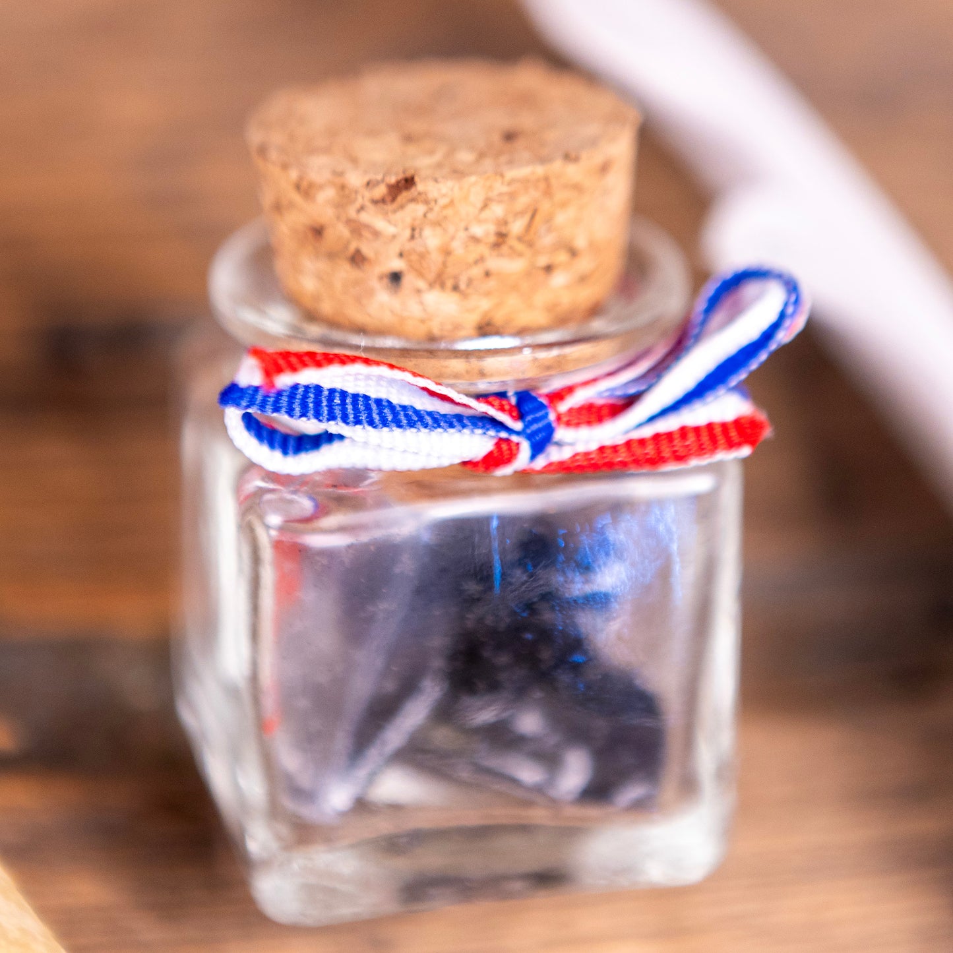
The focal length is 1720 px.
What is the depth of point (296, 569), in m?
0.122
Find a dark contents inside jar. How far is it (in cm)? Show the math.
Location: (473, 661)
Edges: (276, 698), (668, 584)
Apparent size = √((668 - 276)² + (698 - 584)²) = 408 px
Physical size ≈ 3.0 cm
Distance from the camera = focal length × physical size / apparent size = 1720 × 3.0 / 408 = 12.6 cm
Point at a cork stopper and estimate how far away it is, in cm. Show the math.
Location: (447, 197)
Edges: (261, 194), (630, 200)
Apparent size = √((630 - 261)² + (200 - 194)²) = 369 px
Physical size ≈ 2.5 cm
Distance from the camera = focal length × physical size / apparent size = 1720 × 2.5 / 369 = 11.7 cm
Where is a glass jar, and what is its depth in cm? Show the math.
Location: (458, 636)
Edges: (224, 246), (605, 889)
Apparent size = √((605 - 224)² + (889 - 246)²) = 747 px
Physical size ≈ 5.5 cm
Distance from the camera = focal length × physical size / apparent size = 1720 × 5.5 / 747 = 12.7 cm
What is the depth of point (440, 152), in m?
0.115
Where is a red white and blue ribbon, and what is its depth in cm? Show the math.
Location: (523, 425)
Edges: (233, 434), (800, 325)
Apparent size = √((800 - 233)² + (434 - 325)²) = 577 px
Physical size ≈ 4.0 cm
Distance from the camera = focal length × physical size / apparent size = 1720 × 4.0 / 577 = 11.9 cm
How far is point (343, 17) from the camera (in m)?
0.160
